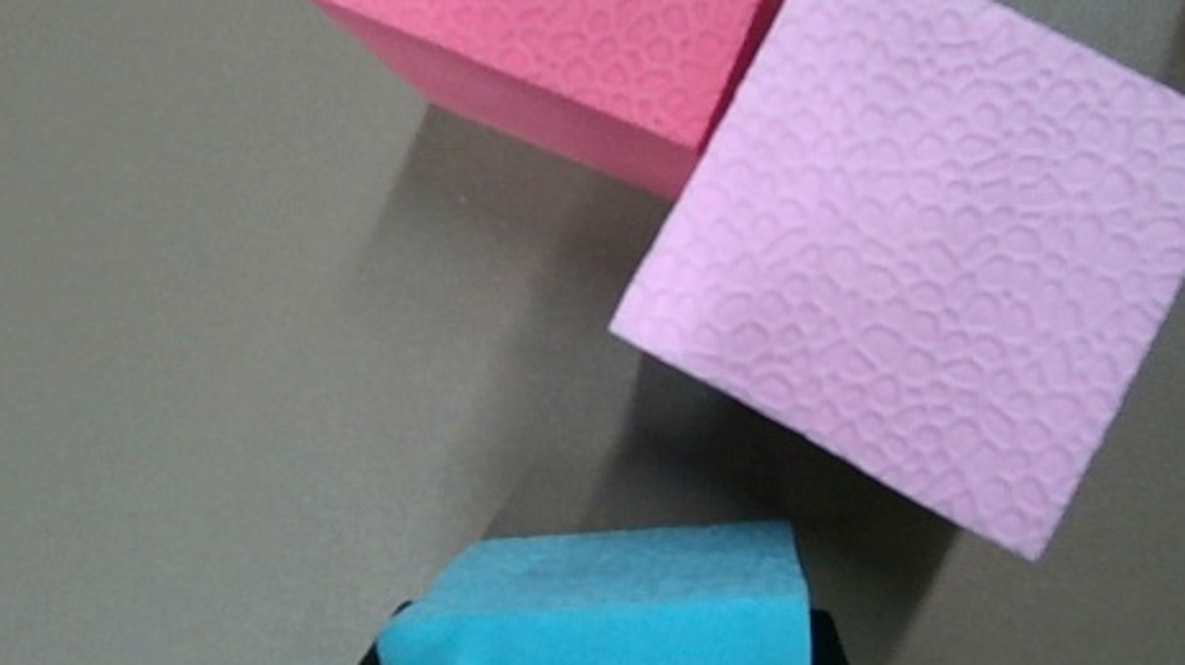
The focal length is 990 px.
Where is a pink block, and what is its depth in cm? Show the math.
Pixel: (926, 250)
Opposite edges: (723, 127), (1144, 349)
Size in pixels = sqrt((1144 - 723)^2 + (349 - 127)^2) = 476 px
Real size ≈ 5.9 cm
Distance = focal length * real size / size in pixels = 990 * 5.9 / 476 = 12.3 cm
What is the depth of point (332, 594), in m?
0.19
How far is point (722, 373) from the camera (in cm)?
12.3
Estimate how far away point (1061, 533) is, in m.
0.18
